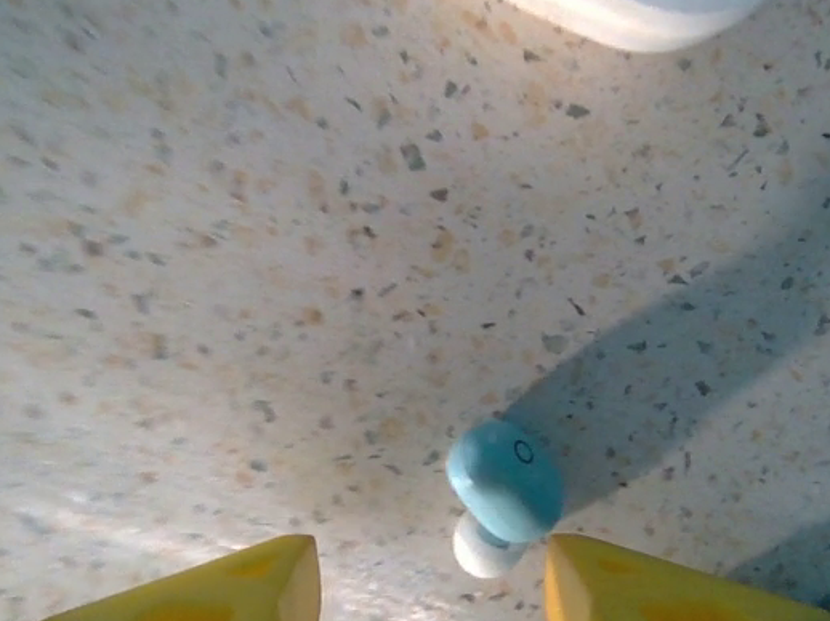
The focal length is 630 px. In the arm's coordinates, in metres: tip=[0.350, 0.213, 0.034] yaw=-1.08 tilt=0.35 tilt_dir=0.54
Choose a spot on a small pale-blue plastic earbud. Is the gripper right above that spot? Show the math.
Small pale-blue plastic earbud: at (500, 496)
Going straight down, the gripper lands at: (432, 509)
Offset right in the image: about 0.012 m
Offset up in the image: about 0.007 m
Image right, in the arm's axes = (cos(yaw), sin(yaw)) = (cos(-1.08), sin(-1.08)) = (0.471, -0.882)
Image up, in the arm's axes = (-sin(yaw), cos(yaw)) = (0.882, 0.471)
Move = offset right * image right + offset up * image up = 0.012 * (0.471, -0.882) + 0.007 * (0.882, 0.471) = (0.012, -0.007) m
New position = tip + move = (0.350, 0.213) + (0.012, -0.007) = (0.362, 0.206) m
Distance to move = sqrt(0.012^2 + (-0.007)^2) = 0.014 m
Lined up (within 0.02 m)? 0.014 < 0.02, so yes
